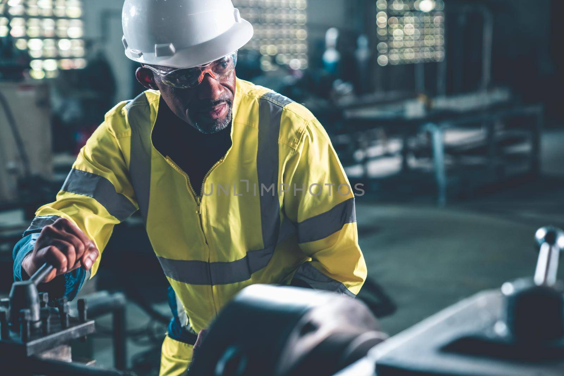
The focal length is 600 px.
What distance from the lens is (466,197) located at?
20.4 ft

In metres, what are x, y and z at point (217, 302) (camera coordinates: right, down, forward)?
(-0.15, 0.26, 1.37)

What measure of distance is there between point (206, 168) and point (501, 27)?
549 inches

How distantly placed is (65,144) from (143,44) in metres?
4.91

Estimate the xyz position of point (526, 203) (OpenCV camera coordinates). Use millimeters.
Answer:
(2396, 148, 5914)

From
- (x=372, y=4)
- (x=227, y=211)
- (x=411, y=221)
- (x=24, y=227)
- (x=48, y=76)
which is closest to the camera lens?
(x=227, y=211)

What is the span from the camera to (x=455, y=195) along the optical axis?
6336mm

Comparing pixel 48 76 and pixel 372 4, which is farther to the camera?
pixel 372 4

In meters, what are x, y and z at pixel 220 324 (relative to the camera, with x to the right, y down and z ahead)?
(-0.06, 0.14, 0.63)

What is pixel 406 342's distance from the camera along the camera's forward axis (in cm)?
55

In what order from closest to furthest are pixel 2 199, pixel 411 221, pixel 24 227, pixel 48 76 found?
pixel 24 227
pixel 2 199
pixel 411 221
pixel 48 76

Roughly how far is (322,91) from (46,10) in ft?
11.7

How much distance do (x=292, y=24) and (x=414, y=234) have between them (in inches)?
251

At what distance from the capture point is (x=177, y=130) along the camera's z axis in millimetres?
1396

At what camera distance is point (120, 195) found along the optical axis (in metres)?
1.39

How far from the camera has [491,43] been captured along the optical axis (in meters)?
13.9

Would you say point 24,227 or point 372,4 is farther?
point 372,4

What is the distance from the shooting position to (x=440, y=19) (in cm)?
1307

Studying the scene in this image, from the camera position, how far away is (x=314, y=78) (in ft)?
22.0

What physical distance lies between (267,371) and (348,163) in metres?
5.54

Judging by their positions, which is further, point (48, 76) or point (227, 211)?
point (48, 76)

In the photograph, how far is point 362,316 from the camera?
64 cm

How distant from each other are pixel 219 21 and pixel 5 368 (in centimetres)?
91
